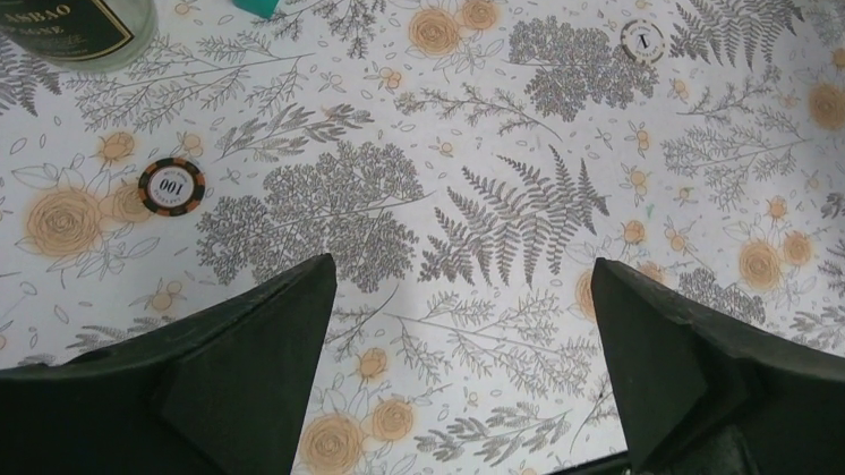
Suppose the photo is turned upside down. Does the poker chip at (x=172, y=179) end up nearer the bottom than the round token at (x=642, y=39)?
no

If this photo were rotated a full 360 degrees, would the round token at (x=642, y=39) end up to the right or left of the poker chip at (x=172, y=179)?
right

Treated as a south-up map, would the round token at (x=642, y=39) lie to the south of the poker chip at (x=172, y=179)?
yes

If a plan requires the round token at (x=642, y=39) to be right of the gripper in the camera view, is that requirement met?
yes

